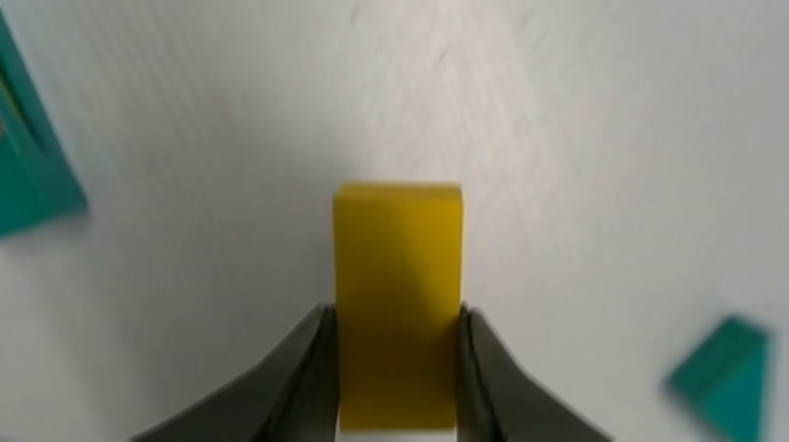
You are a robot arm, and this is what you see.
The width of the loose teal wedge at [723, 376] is 3.1 cm.
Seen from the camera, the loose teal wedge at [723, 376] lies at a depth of 23.1 cm.
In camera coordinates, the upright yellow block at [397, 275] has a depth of 14.1 cm.
